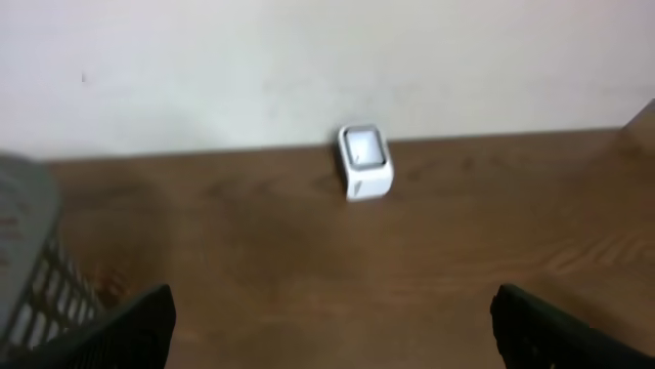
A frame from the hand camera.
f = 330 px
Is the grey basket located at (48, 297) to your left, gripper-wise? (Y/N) Y
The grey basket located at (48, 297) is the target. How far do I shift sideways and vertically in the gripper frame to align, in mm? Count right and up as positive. (-225, -124)
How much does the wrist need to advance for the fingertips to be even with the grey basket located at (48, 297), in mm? 125
